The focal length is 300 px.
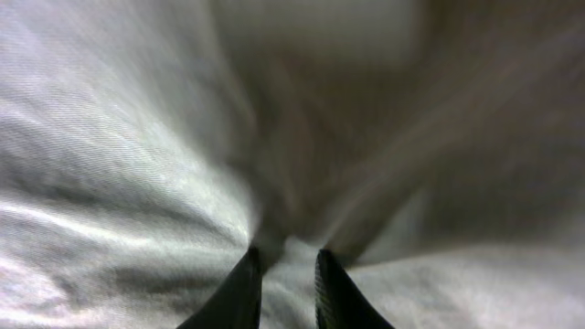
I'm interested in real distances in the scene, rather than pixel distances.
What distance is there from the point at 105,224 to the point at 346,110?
8.1 cm

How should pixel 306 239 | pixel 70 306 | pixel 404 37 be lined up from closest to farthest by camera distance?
pixel 404 37
pixel 306 239
pixel 70 306

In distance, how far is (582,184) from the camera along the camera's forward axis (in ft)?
0.243

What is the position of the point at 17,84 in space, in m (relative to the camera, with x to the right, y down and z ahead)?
(-0.062, -0.018, 0.067)

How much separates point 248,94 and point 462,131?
1.93 inches

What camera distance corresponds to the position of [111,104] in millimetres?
68

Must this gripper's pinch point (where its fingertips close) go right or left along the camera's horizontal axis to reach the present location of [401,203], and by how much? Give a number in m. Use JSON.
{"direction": "right", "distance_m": 0.031}

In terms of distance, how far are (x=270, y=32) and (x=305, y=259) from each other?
6.8cm

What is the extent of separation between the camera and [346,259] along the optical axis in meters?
0.094

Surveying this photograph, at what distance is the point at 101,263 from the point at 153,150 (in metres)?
0.059

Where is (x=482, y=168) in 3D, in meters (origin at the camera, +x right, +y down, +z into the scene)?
(0.048, 0.001, 0.073)

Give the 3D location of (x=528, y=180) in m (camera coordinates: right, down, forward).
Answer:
(0.061, 0.004, 0.074)

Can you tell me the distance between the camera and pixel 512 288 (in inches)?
4.00

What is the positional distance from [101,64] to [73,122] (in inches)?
0.76

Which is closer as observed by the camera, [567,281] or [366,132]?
[366,132]

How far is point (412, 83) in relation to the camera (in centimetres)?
6.1

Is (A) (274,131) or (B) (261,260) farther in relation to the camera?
(B) (261,260)

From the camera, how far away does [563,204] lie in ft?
0.257

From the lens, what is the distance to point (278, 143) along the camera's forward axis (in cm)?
7.1

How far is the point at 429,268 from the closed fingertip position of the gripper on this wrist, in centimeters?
4.6

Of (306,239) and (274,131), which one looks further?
(306,239)

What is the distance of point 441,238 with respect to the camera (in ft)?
0.286

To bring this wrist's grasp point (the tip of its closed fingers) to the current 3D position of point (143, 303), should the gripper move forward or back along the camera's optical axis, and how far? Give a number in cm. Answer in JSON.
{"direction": "forward", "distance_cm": 2.5}

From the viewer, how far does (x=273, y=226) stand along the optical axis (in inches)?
3.43

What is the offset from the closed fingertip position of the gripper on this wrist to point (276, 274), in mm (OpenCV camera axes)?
(-4, 3, 5)

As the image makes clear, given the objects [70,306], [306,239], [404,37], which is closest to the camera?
[404,37]

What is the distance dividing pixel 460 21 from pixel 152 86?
63 mm
